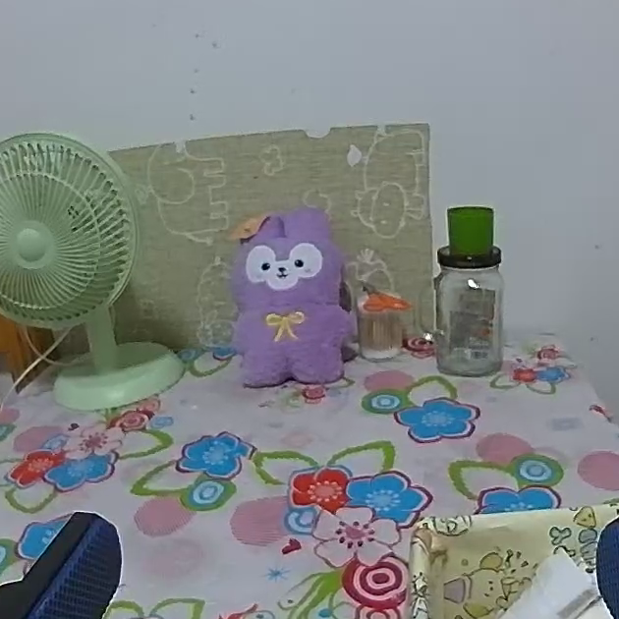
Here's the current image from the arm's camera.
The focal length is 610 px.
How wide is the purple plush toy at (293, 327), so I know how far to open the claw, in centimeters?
13 cm
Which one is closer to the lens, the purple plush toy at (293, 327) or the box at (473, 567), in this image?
The box is in front.
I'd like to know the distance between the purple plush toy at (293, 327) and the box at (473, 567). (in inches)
They're about 17 in apart.
